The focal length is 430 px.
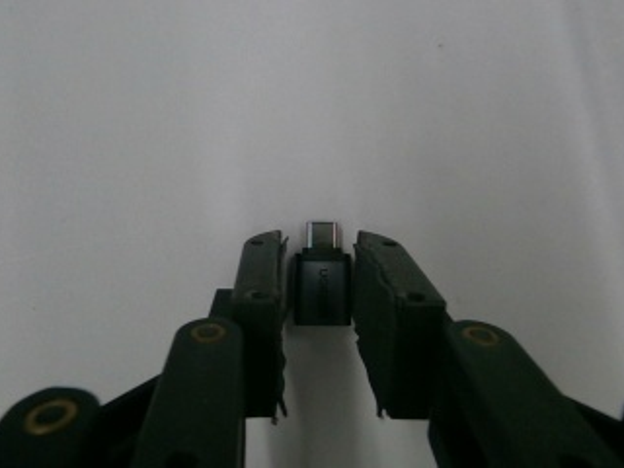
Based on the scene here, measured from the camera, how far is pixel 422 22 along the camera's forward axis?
12.2 cm

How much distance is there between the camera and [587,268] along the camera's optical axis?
0.391ft

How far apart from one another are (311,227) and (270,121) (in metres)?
0.032

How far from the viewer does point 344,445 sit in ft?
0.365

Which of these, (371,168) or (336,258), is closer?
(336,258)

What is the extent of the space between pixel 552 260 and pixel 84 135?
5.21 inches

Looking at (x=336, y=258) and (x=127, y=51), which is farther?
(x=127, y=51)

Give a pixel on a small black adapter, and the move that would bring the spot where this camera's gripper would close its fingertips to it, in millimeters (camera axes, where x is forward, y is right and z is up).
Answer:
[322, 285], offset (-22, 3, -5)

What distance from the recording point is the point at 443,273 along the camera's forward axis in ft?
0.383

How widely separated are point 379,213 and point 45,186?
0.092 metres

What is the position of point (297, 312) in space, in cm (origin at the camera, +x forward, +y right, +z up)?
(10.7, -0.4, -2.0)

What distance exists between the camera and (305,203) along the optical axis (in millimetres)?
116

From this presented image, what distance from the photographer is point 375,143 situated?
0.387 feet

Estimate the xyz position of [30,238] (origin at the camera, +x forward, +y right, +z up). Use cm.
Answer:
(11.0, -7.7, -0.1)

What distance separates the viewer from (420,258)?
11.7 cm

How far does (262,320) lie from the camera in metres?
0.070

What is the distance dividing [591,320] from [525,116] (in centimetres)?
5.8
